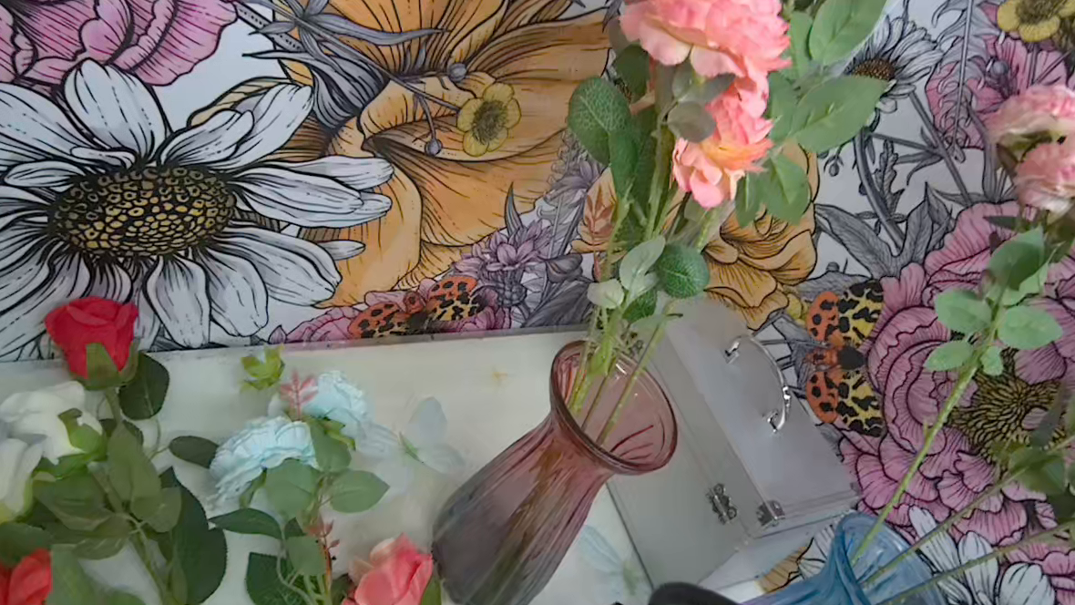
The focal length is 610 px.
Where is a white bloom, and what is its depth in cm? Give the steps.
Location: (35, 411)
Endpoints: (38, 390), (60, 456)
Size in the image = sqrt((60 - 38)^2 + (456 - 390)^2) = 70 px
Actual size ≈ 4.5 cm
Depth = focal length * actual size / size in the image = 610 * 4.5 / 70 = 39.2 cm
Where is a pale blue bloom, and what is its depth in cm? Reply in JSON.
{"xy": [271, 441], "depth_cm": 43.3}
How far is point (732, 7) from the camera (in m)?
0.253
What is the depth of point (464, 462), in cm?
58.8
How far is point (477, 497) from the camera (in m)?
0.468
